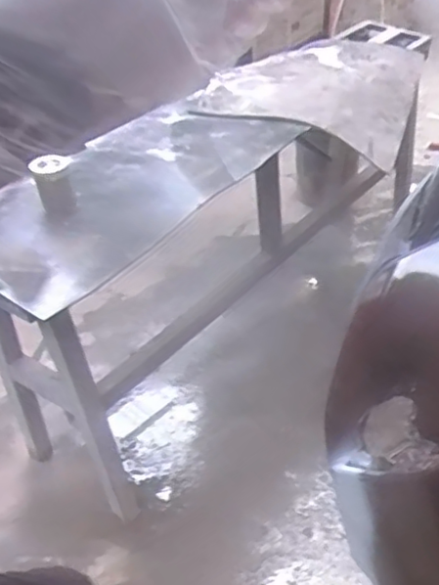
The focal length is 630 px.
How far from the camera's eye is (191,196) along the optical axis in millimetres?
1412

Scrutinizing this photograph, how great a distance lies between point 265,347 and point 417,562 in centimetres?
104.7

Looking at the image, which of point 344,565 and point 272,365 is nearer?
point 344,565

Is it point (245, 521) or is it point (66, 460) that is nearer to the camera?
point (245, 521)

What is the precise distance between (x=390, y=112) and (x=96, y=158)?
89.1cm

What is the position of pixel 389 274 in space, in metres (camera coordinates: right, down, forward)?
(0.231, -0.024, 0.844)

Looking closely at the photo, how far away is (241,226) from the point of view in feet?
8.184

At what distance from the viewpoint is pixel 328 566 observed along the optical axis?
1480mm

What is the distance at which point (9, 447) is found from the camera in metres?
1.799

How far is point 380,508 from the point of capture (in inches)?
40.84

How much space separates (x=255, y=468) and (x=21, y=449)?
65.9cm

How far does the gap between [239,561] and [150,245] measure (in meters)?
0.810

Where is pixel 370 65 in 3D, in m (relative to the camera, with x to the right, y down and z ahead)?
(0.458, -0.679, 1.952)

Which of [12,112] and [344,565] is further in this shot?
[12,112]

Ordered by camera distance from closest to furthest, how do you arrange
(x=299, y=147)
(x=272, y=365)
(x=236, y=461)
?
(x=236, y=461)
(x=272, y=365)
(x=299, y=147)

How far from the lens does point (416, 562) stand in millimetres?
1013

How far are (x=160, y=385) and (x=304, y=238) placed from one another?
2.099ft

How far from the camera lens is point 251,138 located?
5.303 feet

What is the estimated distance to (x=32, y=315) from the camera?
113.6cm

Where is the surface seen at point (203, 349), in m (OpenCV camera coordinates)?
(-0.048, 0.186, 2.025)

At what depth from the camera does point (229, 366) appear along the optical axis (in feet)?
6.477

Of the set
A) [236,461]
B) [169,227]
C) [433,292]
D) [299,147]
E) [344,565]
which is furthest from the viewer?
[299,147]

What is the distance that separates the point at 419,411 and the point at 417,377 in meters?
0.045
